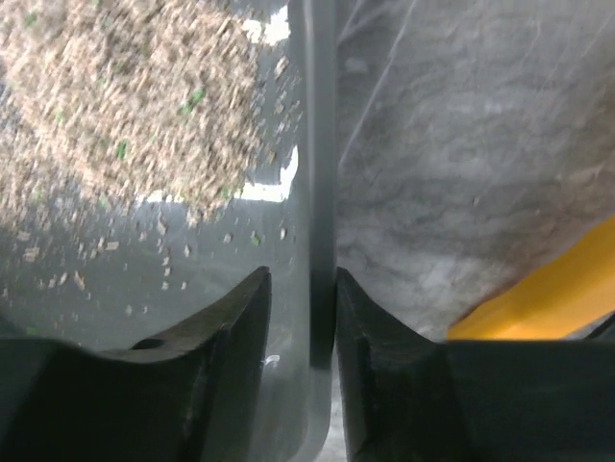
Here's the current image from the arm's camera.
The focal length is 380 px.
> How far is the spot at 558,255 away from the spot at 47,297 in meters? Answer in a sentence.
The vector from the spot at 558,255 to the spot at 47,297 has a length of 0.287 m.
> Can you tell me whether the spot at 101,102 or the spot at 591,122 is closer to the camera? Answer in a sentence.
The nearer to the camera, of the spot at 101,102 and the spot at 591,122, is the spot at 591,122.
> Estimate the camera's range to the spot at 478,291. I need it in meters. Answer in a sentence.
The spot at 478,291 appears at a camera distance of 0.186 m.
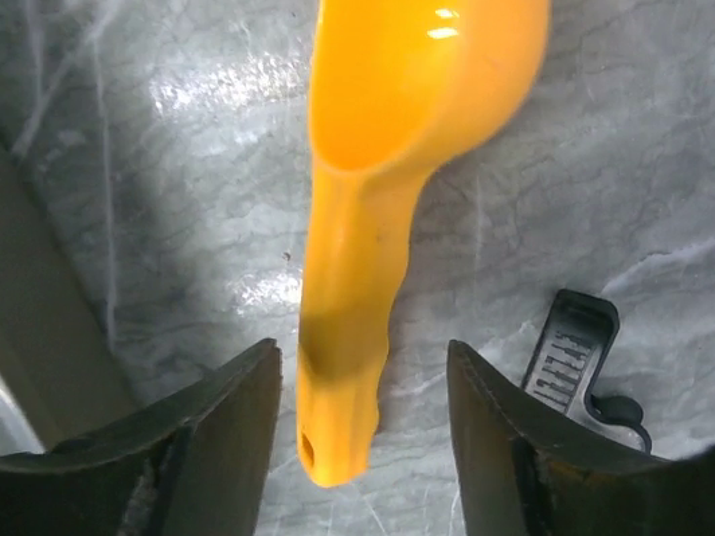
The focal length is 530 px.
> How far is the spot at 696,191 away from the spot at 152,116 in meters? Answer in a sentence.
The vector from the spot at 696,191 to the spot at 152,116 has a length of 0.168 m.
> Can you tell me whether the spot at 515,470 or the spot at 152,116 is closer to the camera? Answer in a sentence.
The nearer to the camera, of the spot at 515,470 and the spot at 152,116, is the spot at 515,470.
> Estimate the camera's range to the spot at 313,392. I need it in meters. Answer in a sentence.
The spot at 313,392 appears at a camera distance of 0.156 m.
